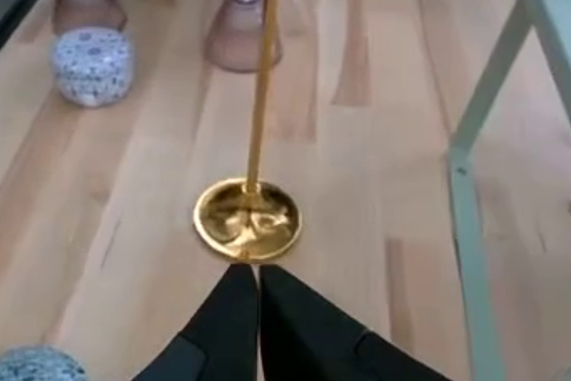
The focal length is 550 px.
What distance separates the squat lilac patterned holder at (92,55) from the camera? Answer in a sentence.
It's roughly 0.397 metres from the lens.
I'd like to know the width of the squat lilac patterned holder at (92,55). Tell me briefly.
The squat lilac patterned holder at (92,55): about 0.057 metres.
